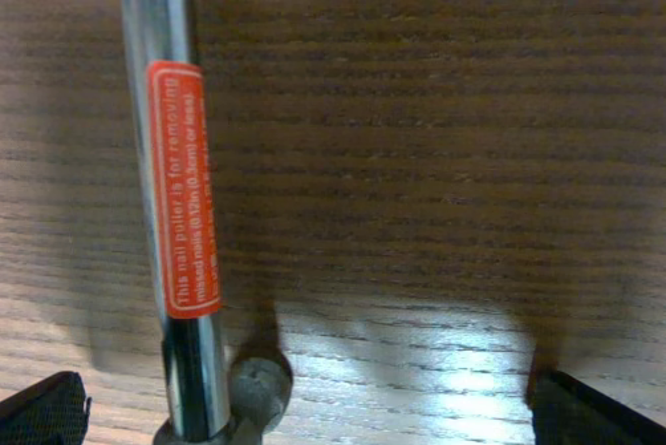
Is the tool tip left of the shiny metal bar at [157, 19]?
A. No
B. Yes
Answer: A.
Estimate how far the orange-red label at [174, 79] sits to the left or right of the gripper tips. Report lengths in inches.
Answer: left: 0.7 inches
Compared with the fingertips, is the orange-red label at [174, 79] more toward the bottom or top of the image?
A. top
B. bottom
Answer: A.
